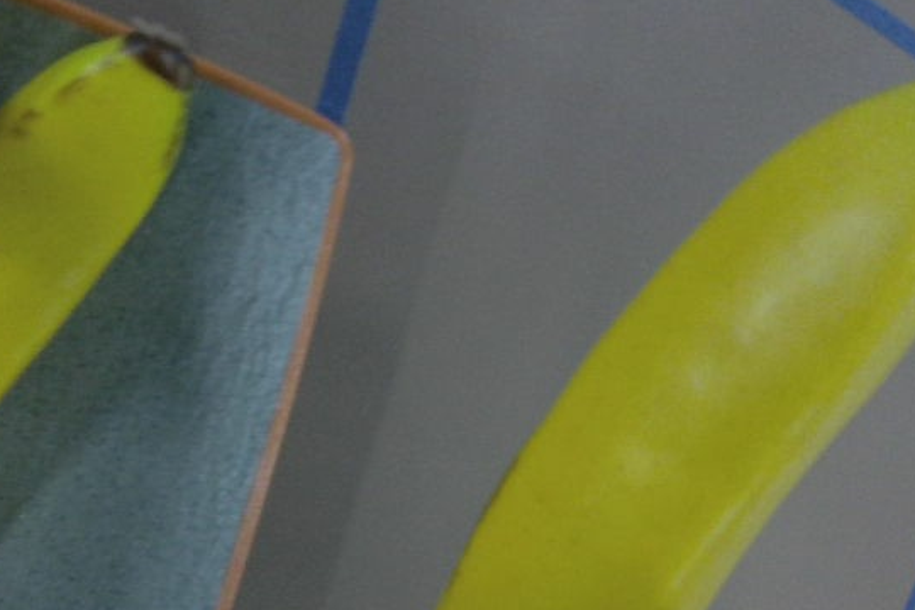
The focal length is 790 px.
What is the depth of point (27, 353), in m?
0.184
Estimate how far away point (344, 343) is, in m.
0.289
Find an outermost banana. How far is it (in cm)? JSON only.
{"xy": [793, 302], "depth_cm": 9.6}
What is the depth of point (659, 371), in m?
0.099
